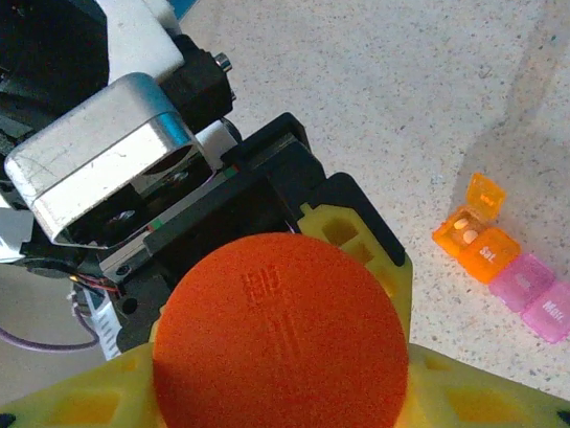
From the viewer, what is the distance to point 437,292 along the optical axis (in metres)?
0.348

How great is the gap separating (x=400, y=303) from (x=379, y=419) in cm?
7.0

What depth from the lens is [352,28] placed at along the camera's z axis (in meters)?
0.459

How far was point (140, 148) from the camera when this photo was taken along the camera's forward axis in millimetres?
92

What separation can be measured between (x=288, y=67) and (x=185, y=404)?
18.46 inches

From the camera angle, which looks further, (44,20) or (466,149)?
(466,149)

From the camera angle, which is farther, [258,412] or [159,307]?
[159,307]

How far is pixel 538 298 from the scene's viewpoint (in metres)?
0.292

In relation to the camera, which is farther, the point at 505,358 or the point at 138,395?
the point at 505,358

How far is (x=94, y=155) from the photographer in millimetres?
91

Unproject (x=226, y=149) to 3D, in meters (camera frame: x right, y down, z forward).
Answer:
(-0.023, -0.026, 0.163)

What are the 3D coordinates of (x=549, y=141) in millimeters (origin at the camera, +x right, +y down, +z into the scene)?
(215, -59, 335)

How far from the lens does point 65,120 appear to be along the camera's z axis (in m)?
0.092

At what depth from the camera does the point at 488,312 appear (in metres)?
0.325

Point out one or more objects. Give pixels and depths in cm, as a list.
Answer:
- containers (510, 276): 30.1 cm

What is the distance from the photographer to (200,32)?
1.936ft

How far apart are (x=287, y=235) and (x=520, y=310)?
0.921 ft

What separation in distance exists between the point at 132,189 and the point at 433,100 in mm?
359
